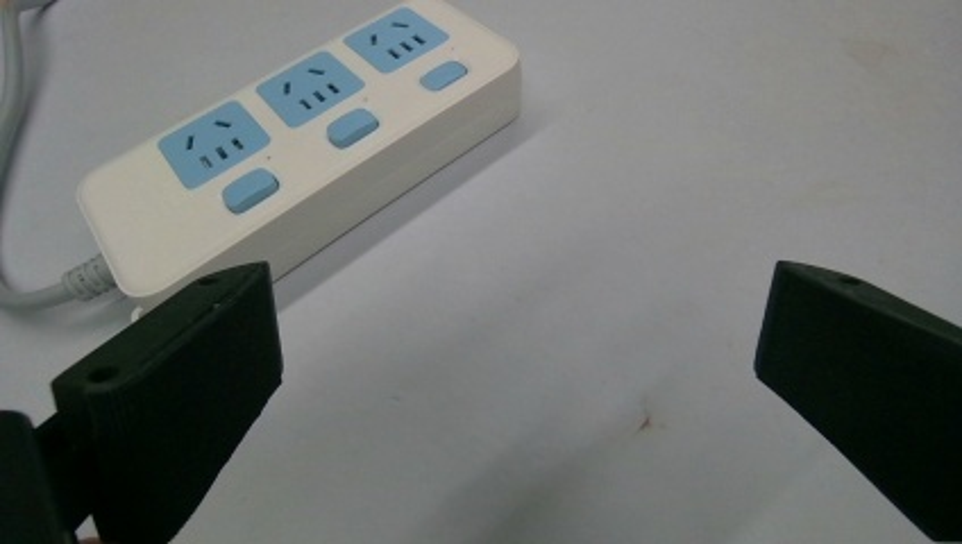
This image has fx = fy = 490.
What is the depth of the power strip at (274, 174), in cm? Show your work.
Physical size ≈ 16.3 cm
Edges: (109, 264), (512, 46)
Apparent size = √((512 - 109)² + (264 - 46)²) = 458 px
Distance = focal length × physical size / apparent size = 490 × 16.3 / 458 = 17.4 cm
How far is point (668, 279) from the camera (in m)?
0.17
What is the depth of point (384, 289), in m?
0.18
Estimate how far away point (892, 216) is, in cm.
17.7
